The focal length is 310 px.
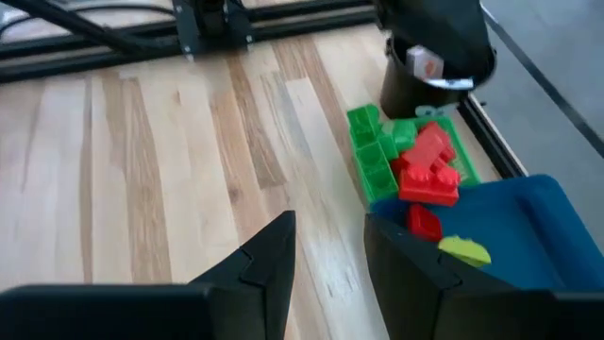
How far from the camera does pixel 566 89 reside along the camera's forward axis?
1.780 meters

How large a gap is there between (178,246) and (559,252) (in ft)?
1.616

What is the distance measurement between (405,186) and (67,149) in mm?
475

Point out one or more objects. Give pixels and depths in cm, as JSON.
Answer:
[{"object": "yellow brick", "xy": [463, 250], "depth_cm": 37.3}]

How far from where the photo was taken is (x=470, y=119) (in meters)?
0.501

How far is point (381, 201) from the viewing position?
14.48 inches

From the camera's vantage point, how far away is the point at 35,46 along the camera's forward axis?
1.657 ft

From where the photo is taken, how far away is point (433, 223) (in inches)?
15.59

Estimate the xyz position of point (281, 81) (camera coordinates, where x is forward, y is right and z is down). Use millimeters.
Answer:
(529, -36, -155)

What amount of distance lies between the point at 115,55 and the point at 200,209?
0.318m

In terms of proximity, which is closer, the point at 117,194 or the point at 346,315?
the point at 346,315

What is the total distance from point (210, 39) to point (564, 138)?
1895 millimetres

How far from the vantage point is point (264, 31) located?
564 millimetres

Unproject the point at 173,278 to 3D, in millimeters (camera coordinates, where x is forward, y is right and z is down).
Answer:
(373, -158, 130)

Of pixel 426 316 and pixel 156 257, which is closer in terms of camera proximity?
pixel 426 316

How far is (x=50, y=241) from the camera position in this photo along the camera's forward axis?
0.384 m

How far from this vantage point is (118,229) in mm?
396

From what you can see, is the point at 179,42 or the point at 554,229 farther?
the point at 179,42
